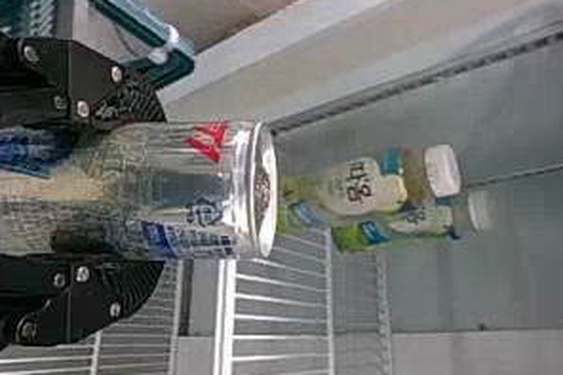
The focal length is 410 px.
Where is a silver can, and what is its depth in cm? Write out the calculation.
Location: (145, 191)
Edges: (114, 132), (117, 252)
Span in pixels = sqrt((117 - 114)**2 + (252 - 132)**2) = 120 px
True span ~ 4.2 cm
Distance from the camera = focal length * true span / span in pixels = 410 * 4.2 / 120 = 14.3 cm
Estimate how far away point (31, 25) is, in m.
0.372
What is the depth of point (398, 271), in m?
0.620
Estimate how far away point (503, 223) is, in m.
0.551
